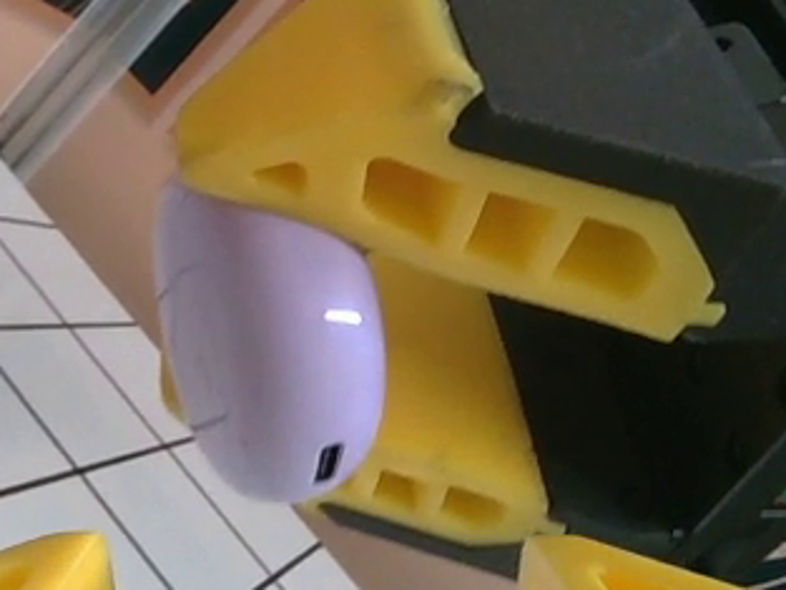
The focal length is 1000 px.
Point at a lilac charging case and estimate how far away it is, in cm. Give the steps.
Location: (269, 300)
Edges: (264, 211), (282, 502)
Size in pixels = √((282 - 264)² + (502 - 211)²) = 292 px
Physical size ≈ 3.7 cm
Distance = focal length × physical size / size in pixels = 1000 × 3.7 / 292 = 12.7 cm
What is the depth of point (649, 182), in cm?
10.2
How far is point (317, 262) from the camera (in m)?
0.118
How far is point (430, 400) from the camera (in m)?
0.161
